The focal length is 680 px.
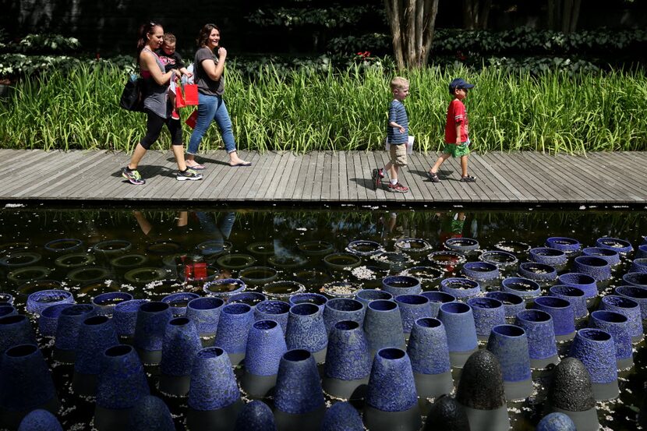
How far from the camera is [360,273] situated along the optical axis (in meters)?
5.41

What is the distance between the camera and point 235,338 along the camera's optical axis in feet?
12.5

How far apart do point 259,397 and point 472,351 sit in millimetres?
1222

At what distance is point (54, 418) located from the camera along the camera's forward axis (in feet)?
8.80

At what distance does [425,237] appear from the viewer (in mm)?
6395

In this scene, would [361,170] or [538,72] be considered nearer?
[361,170]

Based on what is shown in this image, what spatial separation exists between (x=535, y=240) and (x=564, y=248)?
14.9 inches

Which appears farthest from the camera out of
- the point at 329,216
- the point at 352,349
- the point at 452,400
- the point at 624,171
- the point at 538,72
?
the point at 538,72

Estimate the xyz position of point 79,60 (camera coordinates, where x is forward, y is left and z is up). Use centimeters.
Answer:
(1350, 483, 308)

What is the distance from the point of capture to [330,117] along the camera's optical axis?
9.88m

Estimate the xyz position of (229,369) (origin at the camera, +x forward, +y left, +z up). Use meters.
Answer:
(3.22, 0.44, -0.73)

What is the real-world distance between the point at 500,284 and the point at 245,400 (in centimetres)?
243

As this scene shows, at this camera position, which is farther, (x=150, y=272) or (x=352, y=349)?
(x=150, y=272)

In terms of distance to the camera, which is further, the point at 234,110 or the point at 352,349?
the point at 234,110

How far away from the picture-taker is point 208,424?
316cm

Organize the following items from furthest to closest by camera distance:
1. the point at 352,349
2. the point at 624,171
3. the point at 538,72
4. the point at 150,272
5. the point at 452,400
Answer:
the point at 538,72 > the point at 624,171 > the point at 150,272 > the point at 352,349 > the point at 452,400

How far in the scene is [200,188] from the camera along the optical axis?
25.4 ft

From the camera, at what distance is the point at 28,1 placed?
61.4 feet

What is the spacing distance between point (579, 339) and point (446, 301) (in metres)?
0.94

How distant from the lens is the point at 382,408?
10.3 feet

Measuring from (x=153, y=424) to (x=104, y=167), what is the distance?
6.50m

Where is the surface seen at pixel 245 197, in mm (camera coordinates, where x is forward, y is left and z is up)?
(7340, 836, 193)

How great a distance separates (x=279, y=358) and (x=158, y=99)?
4.76 m
